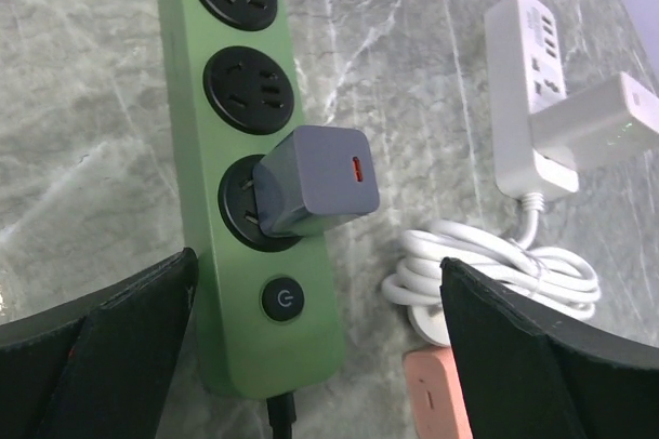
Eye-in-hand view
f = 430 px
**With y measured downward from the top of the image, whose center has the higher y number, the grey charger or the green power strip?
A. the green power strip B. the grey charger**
A

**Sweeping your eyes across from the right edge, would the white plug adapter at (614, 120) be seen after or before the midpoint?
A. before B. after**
A

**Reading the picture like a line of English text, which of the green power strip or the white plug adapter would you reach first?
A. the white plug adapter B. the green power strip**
B

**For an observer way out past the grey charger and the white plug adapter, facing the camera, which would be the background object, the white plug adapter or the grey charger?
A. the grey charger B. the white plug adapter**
A

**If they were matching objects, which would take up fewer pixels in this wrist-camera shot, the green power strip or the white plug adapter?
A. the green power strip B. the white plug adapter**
B

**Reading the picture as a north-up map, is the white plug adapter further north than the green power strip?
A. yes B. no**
A

